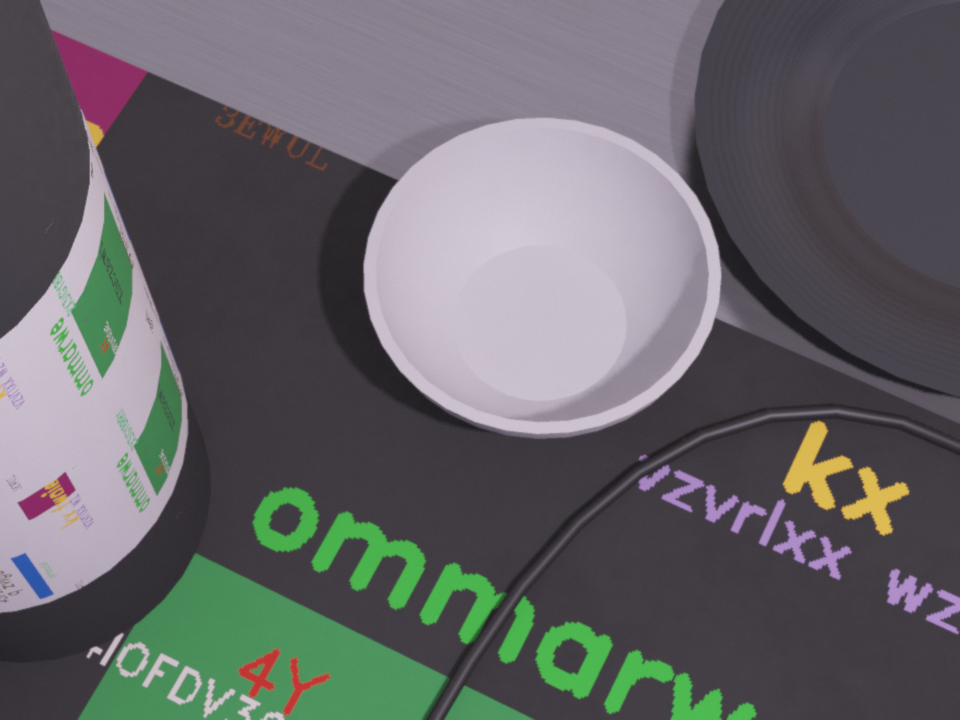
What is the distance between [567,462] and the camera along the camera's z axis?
18.86 inches

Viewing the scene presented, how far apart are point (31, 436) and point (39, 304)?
0.038 meters

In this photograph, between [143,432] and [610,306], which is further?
[610,306]

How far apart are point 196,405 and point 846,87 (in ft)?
0.659

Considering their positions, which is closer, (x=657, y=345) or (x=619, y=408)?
(x=619, y=408)

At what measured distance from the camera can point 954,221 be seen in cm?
50.3

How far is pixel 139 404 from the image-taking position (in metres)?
0.392

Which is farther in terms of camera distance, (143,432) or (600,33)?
(600,33)

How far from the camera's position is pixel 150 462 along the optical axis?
0.412 meters

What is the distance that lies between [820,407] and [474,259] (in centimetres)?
9.9

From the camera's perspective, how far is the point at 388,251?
0.475m

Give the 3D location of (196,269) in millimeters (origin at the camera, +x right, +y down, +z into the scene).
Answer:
(-77, -24, 504)

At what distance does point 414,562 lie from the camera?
0.468 m

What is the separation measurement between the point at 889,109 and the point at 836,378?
3.27 inches

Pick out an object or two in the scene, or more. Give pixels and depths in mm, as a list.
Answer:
- bowl (542, 277): 497 mm

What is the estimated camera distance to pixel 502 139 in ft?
1.590

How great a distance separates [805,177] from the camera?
0.505m

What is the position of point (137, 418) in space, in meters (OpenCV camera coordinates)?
(-0.072, 0.012, 0.393)
